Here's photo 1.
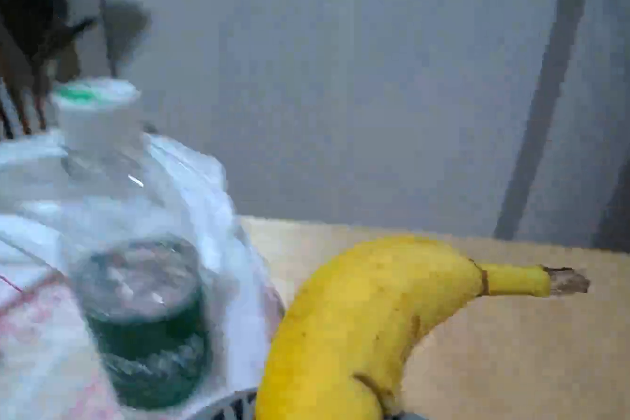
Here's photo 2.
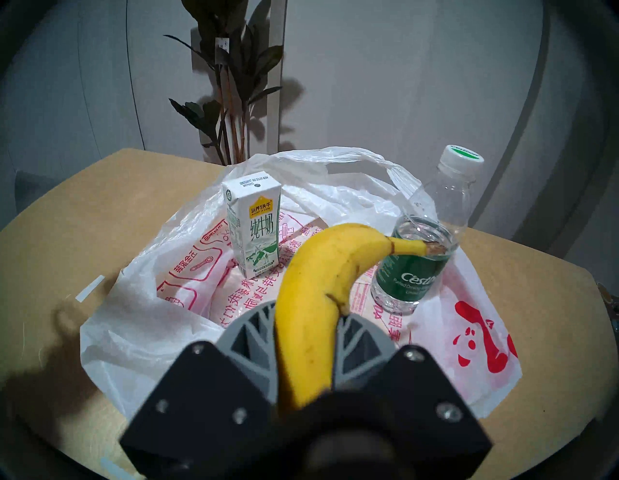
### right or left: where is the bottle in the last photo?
Right.

